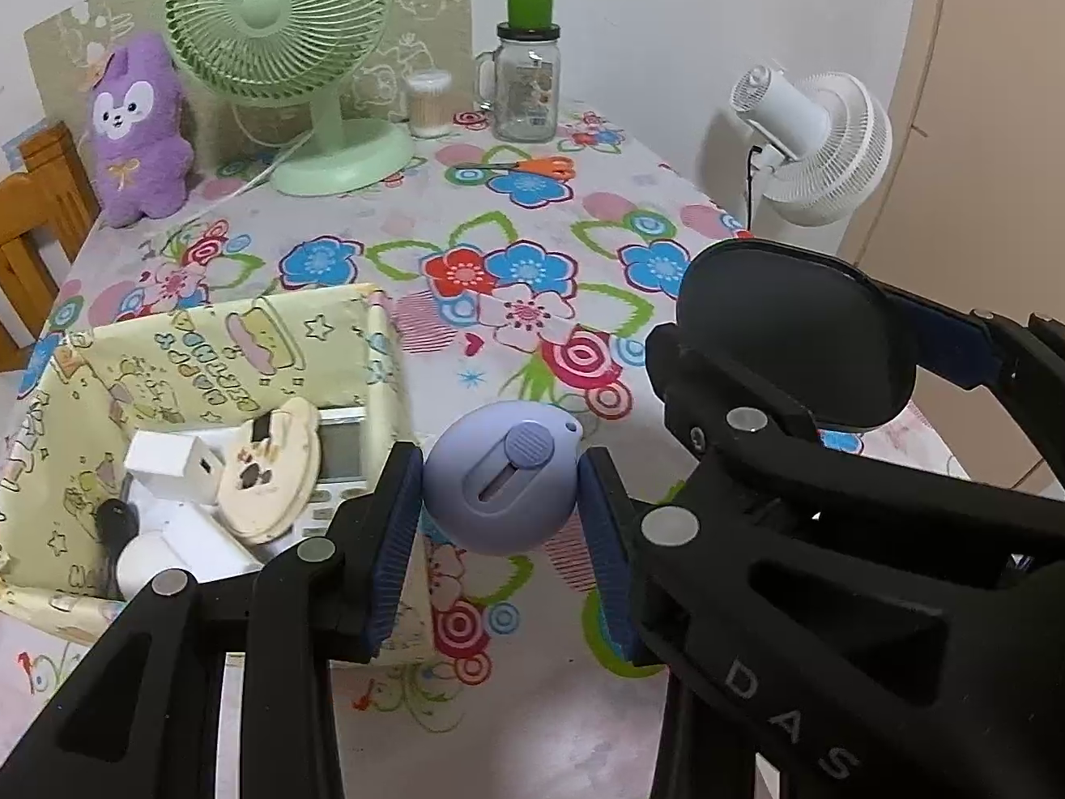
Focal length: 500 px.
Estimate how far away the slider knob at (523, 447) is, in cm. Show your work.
Physical size ≈ 1.2 cm
Opposite edges: (507, 456), (551, 434)
Size in the image = √((551 − 507)² + (456 − 434)²) = 49 px
Distance = focal length × physical size ÷ size in the image = 500 × 1.2 ÷ 49 = 12.2 cm
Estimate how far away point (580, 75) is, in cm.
67.4
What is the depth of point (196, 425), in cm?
25.8
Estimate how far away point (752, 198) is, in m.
0.74
